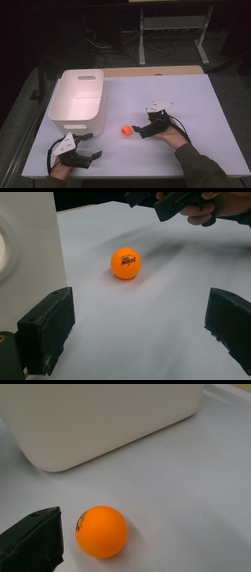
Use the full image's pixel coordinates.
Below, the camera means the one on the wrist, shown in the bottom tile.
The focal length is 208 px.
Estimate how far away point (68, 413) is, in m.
0.19
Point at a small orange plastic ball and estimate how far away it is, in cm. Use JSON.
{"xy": [101, 530], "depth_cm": 14.7}
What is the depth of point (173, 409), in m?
0.26
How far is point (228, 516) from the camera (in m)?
0.19
